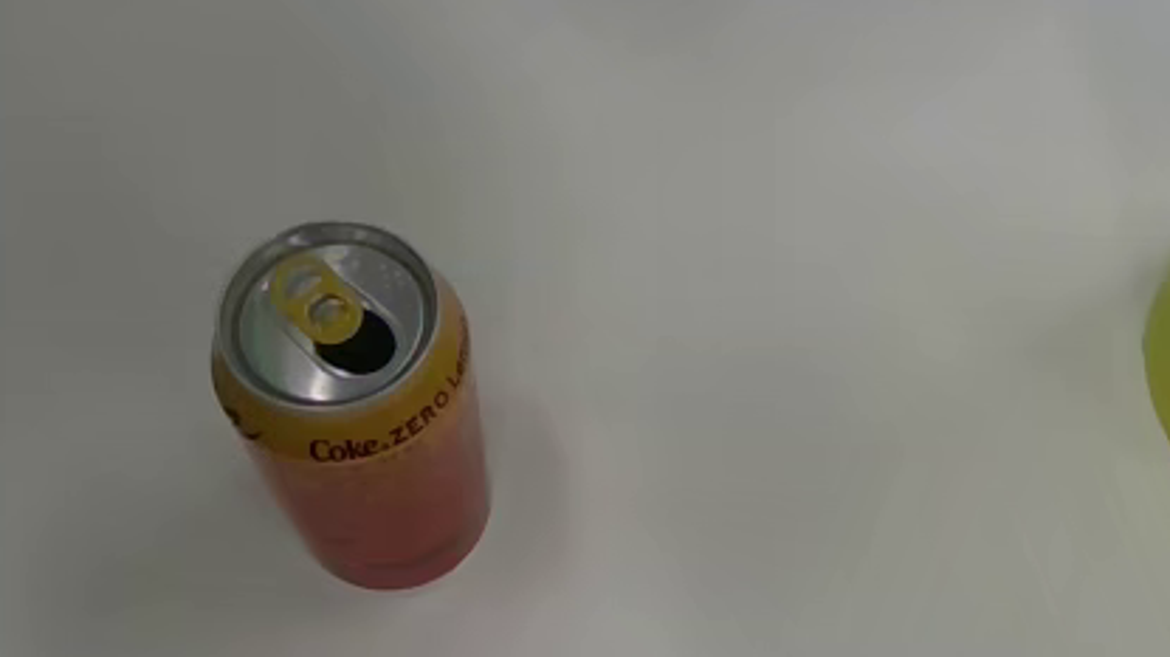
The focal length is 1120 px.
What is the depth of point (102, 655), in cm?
35.3
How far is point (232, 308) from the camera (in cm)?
26.9
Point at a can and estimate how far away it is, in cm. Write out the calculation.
Position in the image: (353, 384)
Edges: (233, 421), (473, 390)
Apparent span = sqrt((473 - 233)**2 + (421 - 390)**2) = 242 px
Physical span ~ 6.0 cm
Depth = focal length * physical span / apparent span = 1120 * 6.0 / 242 = 27.8 cm
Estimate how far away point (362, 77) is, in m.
0.460
